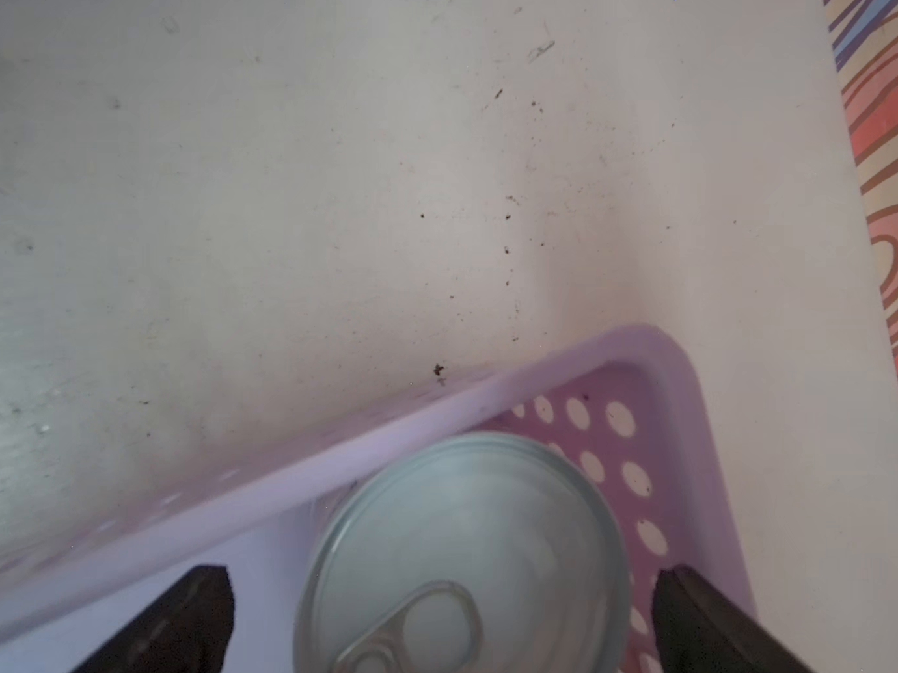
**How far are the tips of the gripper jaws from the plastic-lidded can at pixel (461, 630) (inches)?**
0.4 inches

